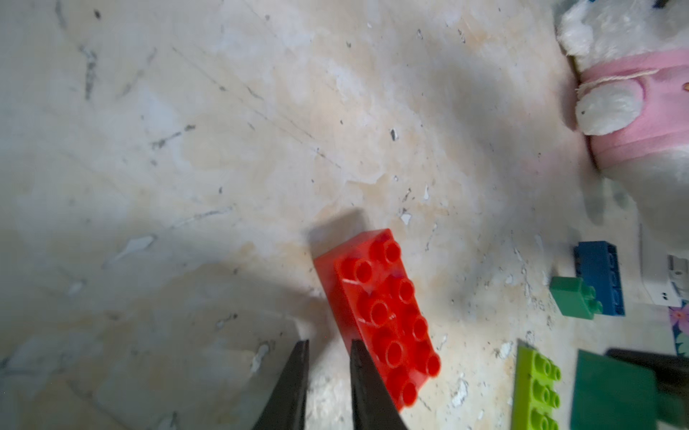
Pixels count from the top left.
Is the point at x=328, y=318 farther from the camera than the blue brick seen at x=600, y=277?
nope
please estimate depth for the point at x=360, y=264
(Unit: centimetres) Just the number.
9.3
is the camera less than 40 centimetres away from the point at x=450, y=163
yep
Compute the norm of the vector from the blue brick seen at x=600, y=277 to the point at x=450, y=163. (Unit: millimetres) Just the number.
205
